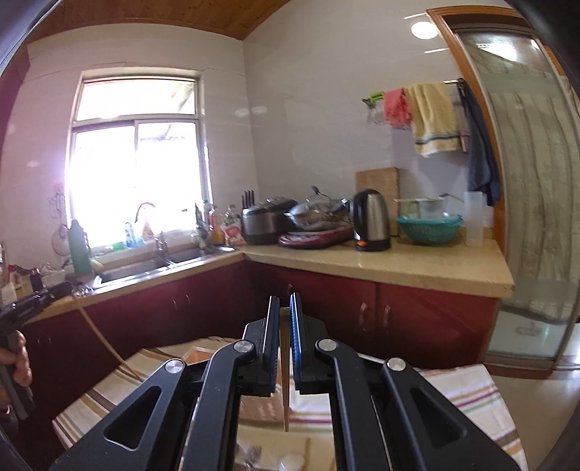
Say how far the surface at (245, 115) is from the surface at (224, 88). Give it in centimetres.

~33.5 centimetres

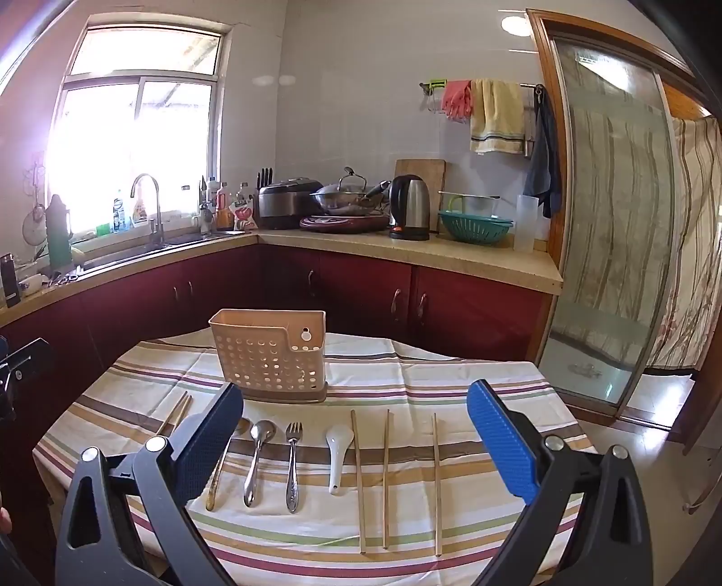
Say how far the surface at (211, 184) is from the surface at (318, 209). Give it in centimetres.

~70.8 centimetres

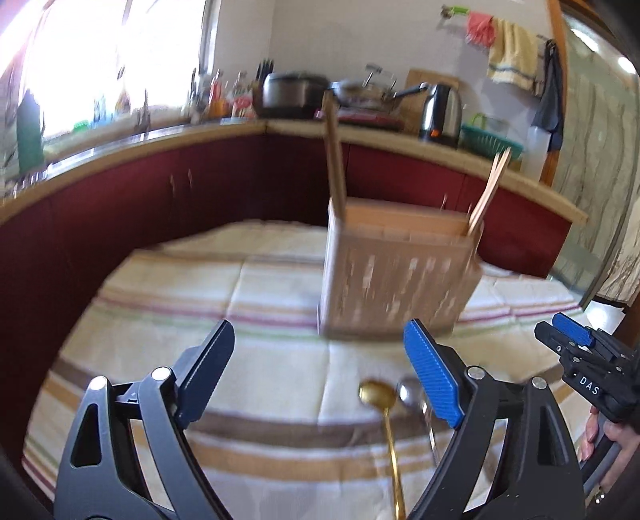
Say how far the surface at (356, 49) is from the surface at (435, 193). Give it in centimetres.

~101.0 centimetres

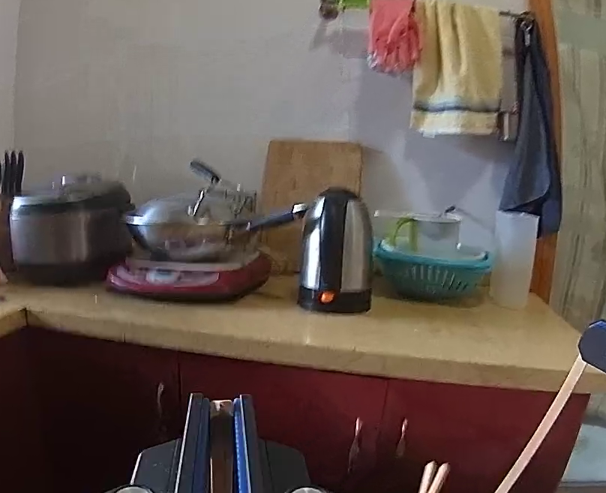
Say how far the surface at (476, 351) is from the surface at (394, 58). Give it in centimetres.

~71.8 centimetres

